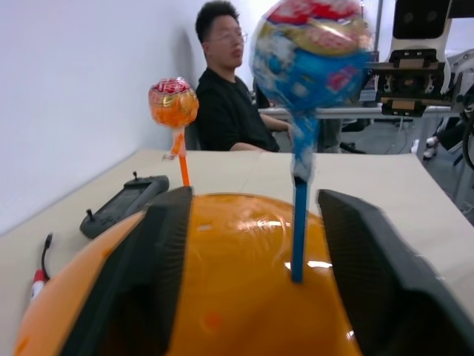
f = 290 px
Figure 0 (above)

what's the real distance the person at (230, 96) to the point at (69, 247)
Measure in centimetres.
Close to 78.6 centimetres.
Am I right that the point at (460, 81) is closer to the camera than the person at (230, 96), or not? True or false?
true
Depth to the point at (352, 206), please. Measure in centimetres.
Estimated at 8.0 centimetres.
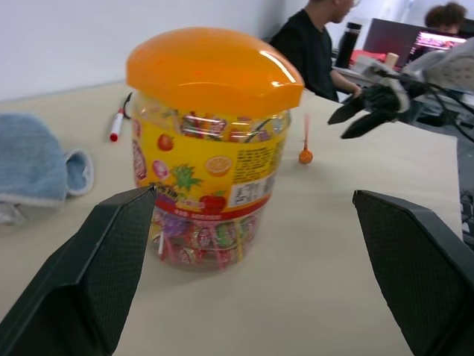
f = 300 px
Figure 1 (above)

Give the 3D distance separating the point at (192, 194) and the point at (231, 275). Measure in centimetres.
About 10.4 centimetres, straight-line.
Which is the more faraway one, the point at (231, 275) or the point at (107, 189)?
The more distant is the point at (107, 189).
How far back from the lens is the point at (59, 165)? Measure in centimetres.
Around 32.7 centimetres.
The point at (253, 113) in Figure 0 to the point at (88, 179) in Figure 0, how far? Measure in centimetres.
69.7 centimetres or so.
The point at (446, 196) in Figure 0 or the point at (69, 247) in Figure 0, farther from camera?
The point at (446, 196) in Figure 0 is further away.
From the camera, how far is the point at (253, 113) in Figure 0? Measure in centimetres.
The camera is 118.5 centimetres from the point at (253, 113) in Figure 0.
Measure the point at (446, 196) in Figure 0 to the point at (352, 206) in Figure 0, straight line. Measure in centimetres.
Looks like 60.5 centimetres.
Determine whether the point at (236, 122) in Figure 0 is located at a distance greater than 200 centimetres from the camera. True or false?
false
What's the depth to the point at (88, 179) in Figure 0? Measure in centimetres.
About 70.0 centimetres from the camera.
